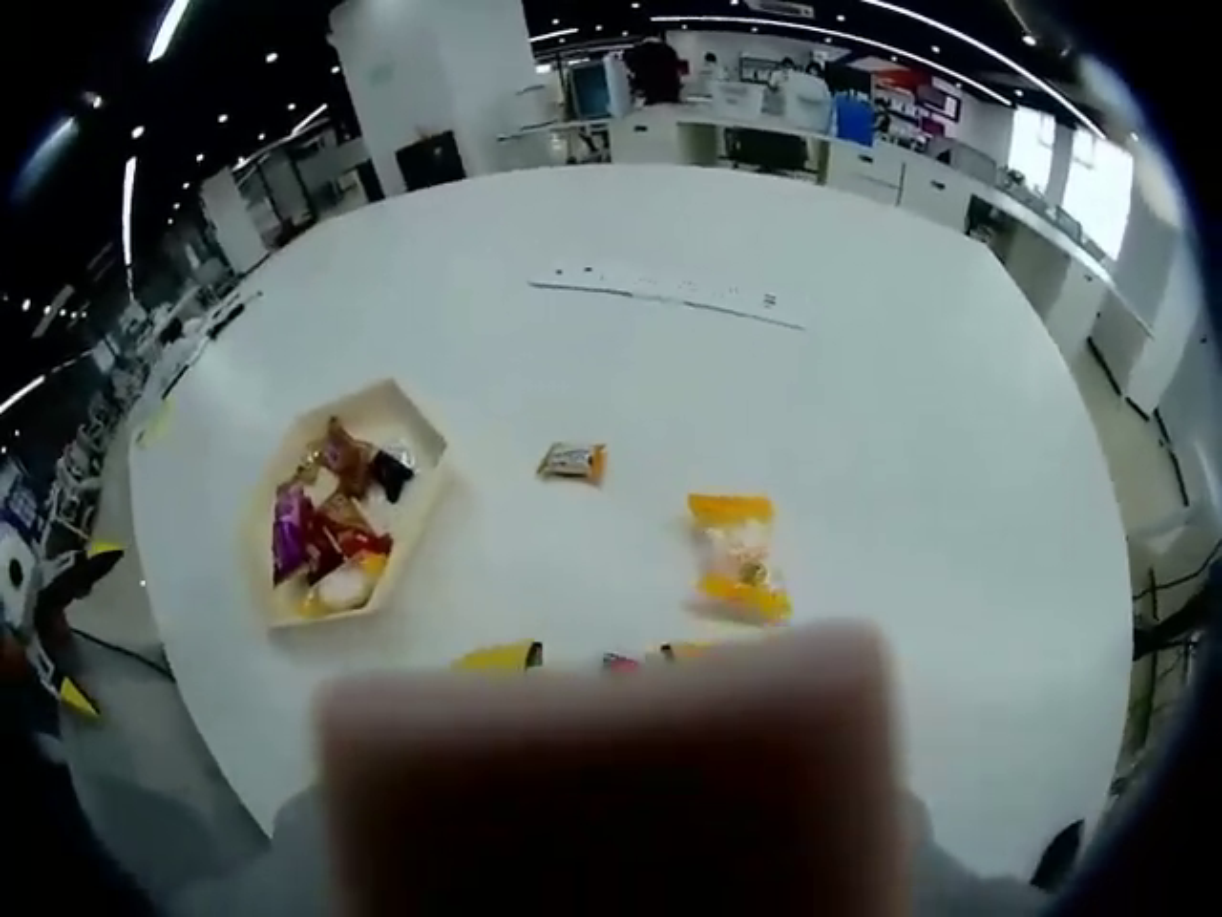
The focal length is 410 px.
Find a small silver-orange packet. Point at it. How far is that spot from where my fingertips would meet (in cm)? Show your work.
Where the fingertips would meet: at (642, 630), depth ~ 12.8 cm
Small silver-orange packet: at (573, 461), depth ~ 24.6 cm
Forward = object depth - fingertip depth = 24.6 - 12.8 = 11.8 cm
Right of the fingertips ~ -3.2 cm
Down from the fingertips ~ -5.8 cm
Total distance = sqrt(forward**2 + right**2 + down**2) = sqrt(11.8**2 + (-3.2)**2 + (-5.8)**2) = 13.5 cm
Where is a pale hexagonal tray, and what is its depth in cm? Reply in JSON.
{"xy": [392, 425], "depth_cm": 28.9}
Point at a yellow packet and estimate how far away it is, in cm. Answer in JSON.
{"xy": [737, 558], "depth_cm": 19.1}
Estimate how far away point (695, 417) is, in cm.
26.9
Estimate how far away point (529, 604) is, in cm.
20.6
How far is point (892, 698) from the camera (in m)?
0.144
